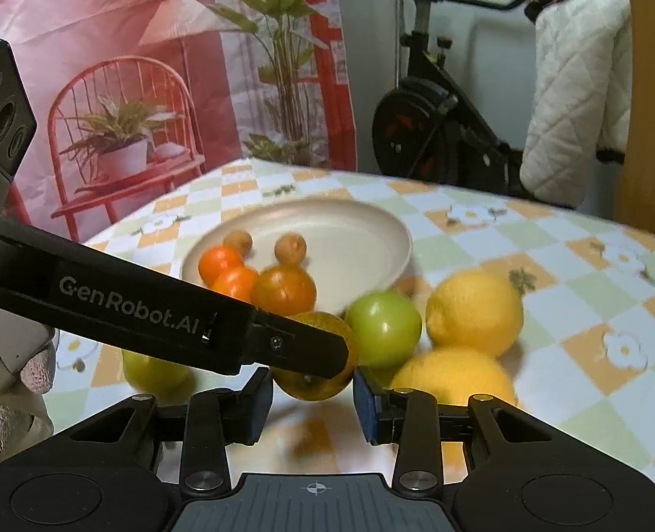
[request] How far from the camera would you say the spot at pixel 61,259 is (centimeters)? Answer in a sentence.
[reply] Measured from the camera, the spot at pixel 61,259 is 6.2 cm away.
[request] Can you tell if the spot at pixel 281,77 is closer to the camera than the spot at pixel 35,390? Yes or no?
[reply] no
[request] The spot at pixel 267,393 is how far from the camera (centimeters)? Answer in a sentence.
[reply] The depth at the spot at pixel 267,393 is 11.9 cm.
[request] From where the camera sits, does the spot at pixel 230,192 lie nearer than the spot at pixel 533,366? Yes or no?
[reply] no
